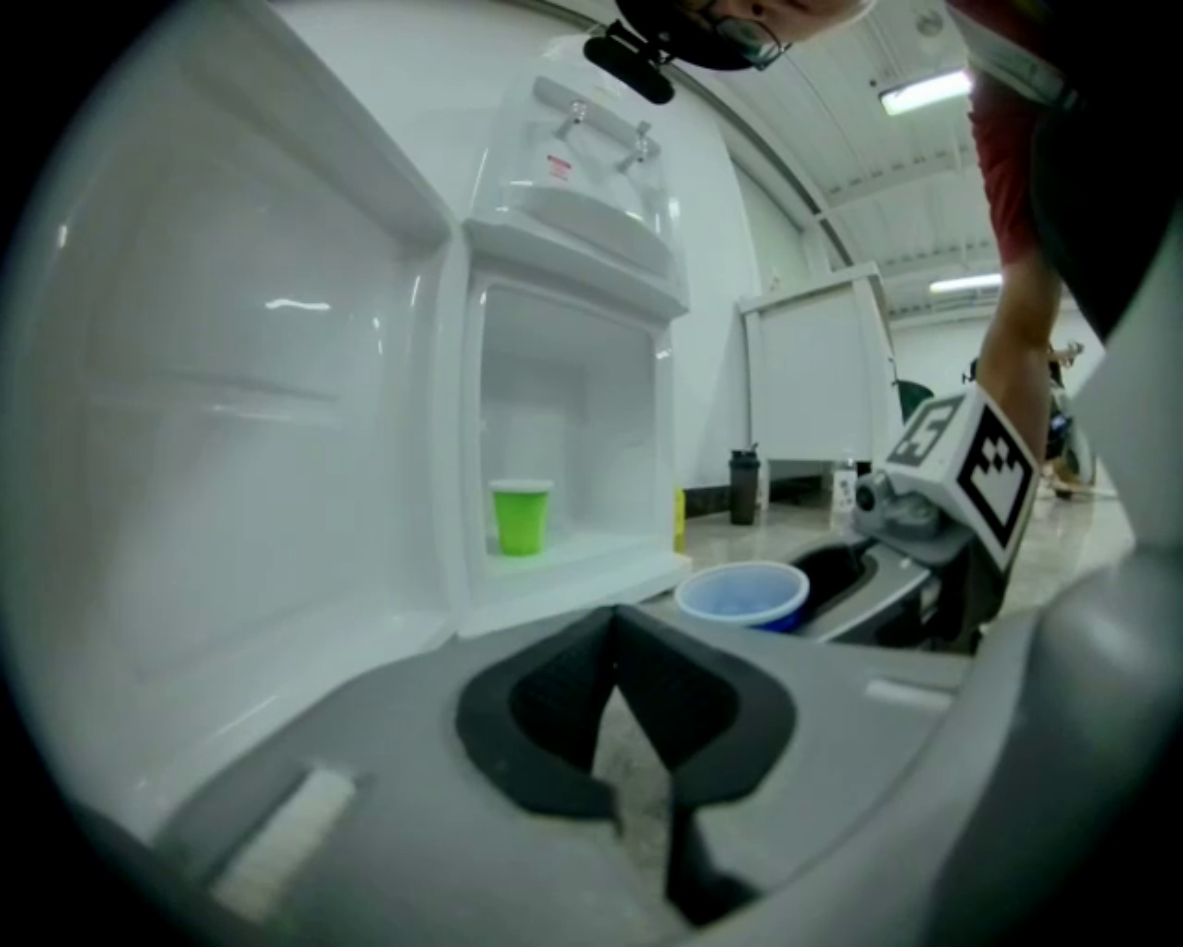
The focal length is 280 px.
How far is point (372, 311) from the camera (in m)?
0.148
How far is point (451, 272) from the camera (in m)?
0.188
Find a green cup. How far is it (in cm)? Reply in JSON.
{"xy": [520, 502], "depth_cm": 29.1}
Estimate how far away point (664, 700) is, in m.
0.070
